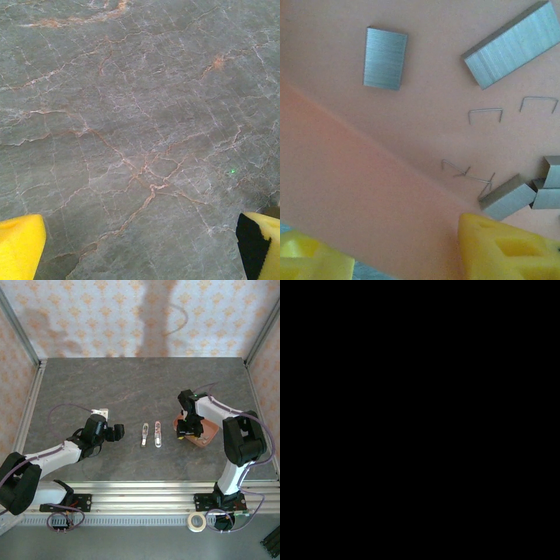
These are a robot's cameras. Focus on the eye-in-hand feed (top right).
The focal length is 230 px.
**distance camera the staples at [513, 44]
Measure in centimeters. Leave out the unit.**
6.9

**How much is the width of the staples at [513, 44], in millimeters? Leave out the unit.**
14

